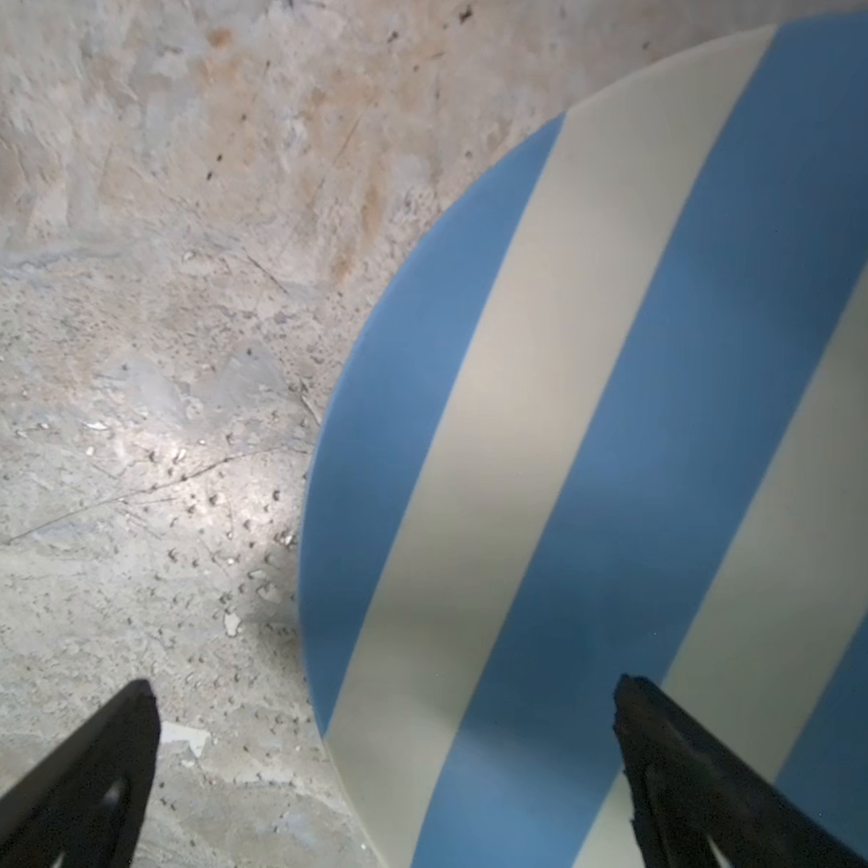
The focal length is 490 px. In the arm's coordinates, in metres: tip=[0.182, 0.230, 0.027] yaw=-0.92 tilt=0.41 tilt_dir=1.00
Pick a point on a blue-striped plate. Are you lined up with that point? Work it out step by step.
Blue-striped plate: at (685, 452)
Where the gripper would land: (392, 646)
Error right in the picture ≈ 0.062 m
Error up in the picture ≈ 0.045 m
Picture right, in the arm's axes = (cos(yaw), sin(yaw)) = (cos(-0.92), sin(-0.92)) = (0.606, -0.796)
Picture up, in the arm's axes = (-sin(yaw), cos(yaw)) = (0.796, 0.606)
Move = error right × picture right + error up × picture up = 0.062 × (0.606, -0.796) + 0.045 × (0.796, 0.606) = (0.073, -0.022) m
Target = tip + move = (0.182, 0.230) + (0.073, -0.022) = (0.255, 0.208) m
Distance to move = √(0.073² + (-0.022)²) = 0.076 m
Lined up (within 0.02 m)? 0.076 ≥ 0.02, so no
